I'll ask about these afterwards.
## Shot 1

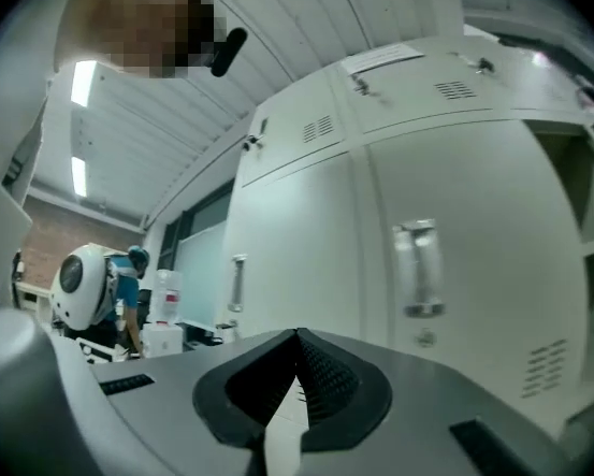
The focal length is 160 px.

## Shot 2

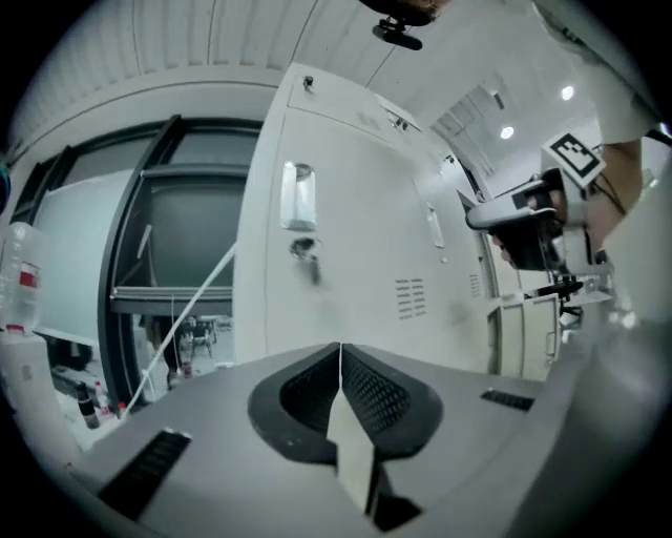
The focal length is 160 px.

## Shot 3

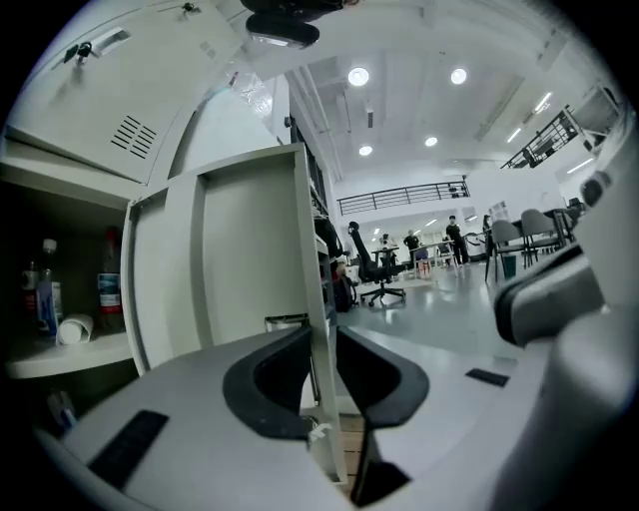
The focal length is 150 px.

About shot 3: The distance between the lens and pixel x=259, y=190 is 132 millimetres.
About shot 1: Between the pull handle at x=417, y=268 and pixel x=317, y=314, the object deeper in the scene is pixel x=317, y=314.
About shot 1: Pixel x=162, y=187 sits 2319 millimetres from the camera.
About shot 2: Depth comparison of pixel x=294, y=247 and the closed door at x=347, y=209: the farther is the closed door at x=347, y=209.
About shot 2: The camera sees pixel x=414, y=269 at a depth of 248 millimetres.
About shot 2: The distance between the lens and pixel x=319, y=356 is 89 millimetres.
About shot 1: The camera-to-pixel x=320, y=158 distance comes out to 273 millimetres.
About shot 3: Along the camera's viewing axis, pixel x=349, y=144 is 4736 millimetres out.
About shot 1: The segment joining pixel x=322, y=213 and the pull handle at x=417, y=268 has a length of 142 millimetres.
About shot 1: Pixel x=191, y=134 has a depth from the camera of 1567 millimetres.
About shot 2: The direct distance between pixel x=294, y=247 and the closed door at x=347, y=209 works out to 96 millimetres.
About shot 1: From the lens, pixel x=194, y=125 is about 1462 millimetres away.
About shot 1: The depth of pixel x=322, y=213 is 236 millimetres.
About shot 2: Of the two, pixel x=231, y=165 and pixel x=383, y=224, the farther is pixel x=231, y=165.
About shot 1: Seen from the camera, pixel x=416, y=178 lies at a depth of 177 millimetres.
